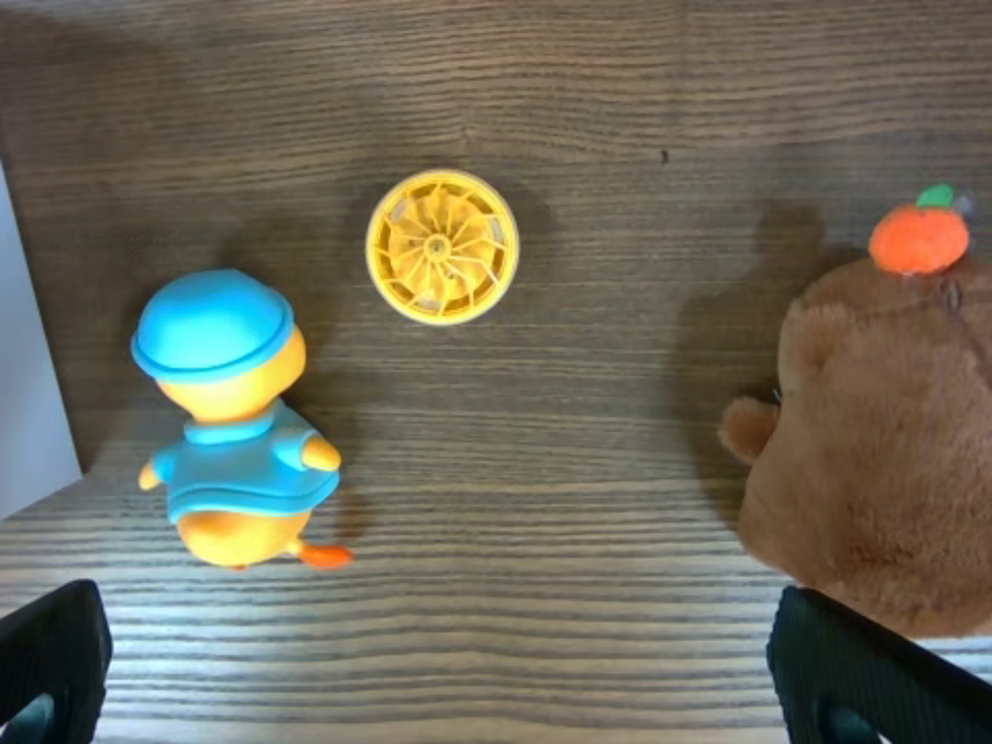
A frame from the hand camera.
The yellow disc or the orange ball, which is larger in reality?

The yellow disc.

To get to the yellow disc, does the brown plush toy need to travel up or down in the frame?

Up.

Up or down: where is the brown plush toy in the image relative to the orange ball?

Down.

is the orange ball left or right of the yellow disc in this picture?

Right.

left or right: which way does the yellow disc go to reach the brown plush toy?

Right.

